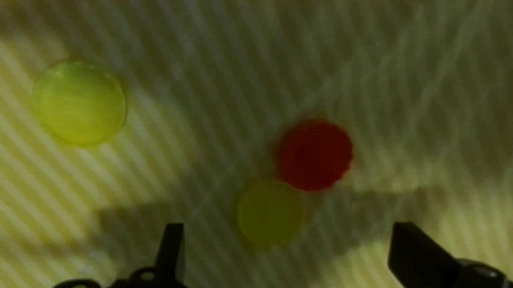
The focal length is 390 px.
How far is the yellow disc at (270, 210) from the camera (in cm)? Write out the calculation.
Real size: about 3.2 cm
Edges: (254, 244), (285, 182)
Size in pixels = sqrt((285 - 254)^2 + (244 - 182)^2) = 69 px
Distance from the camera = focal length * real size / size in pixels = 390 * 3.2 / 69 = 18.1 cm
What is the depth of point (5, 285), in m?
0.168
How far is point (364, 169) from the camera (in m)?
0.172
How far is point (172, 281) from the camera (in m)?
0.112
